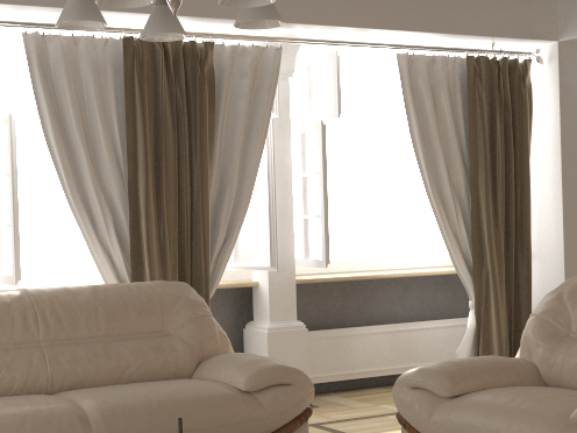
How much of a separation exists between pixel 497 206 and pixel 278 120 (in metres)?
1.53

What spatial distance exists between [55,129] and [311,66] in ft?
6.73

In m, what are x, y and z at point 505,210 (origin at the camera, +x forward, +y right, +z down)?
(6.95, 1.41, -0.04)

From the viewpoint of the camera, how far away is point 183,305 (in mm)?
4909

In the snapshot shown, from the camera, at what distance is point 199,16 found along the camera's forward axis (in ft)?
18.5

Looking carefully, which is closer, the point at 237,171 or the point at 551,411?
the point at 551,411

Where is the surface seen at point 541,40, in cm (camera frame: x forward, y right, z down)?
(695, 163, -115)

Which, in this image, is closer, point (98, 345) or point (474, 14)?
point (98, 345)

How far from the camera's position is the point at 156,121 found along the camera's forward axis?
5.60 meters

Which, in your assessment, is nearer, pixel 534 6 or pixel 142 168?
pixel 142 168

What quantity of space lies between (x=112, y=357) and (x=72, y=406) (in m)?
0.58

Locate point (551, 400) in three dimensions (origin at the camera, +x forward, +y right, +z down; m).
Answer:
(3.89, 0.96, 0.68)

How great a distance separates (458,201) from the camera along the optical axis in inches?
269

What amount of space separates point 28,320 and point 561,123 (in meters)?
4.02

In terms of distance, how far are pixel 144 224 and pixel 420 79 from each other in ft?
7.14

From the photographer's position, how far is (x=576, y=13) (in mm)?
6887

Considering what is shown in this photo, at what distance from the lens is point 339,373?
7.01 meters

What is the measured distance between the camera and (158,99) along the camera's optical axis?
5.60m

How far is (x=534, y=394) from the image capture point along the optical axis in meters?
4.03

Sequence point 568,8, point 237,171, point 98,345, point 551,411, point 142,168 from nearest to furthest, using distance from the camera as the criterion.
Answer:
point 551,411, point 98,345, point 142,168, point 237,171, point 568,8

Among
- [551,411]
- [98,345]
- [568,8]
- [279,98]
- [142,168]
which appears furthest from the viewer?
[568,8]

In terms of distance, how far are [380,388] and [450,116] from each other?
193 centimetres

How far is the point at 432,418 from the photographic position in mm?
4186
